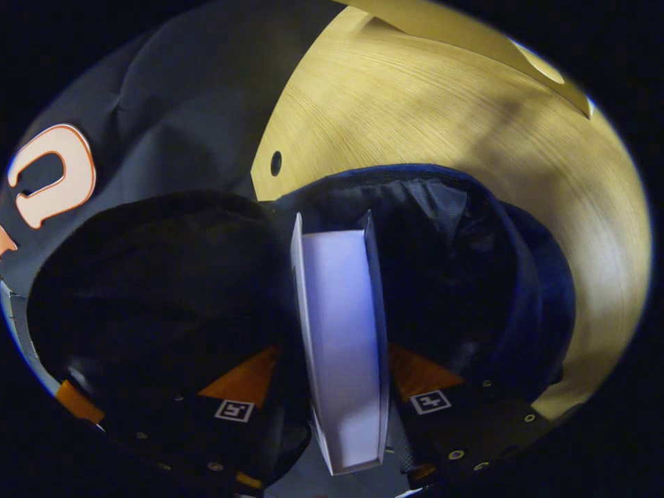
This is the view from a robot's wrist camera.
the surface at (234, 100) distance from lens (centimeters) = 30.4
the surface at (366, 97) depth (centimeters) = 19.8
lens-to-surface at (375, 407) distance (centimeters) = 7.4
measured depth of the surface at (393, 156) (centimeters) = 19.6
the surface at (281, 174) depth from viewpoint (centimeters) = 39.4
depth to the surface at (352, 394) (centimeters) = 7.6
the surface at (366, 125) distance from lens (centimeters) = 21.1
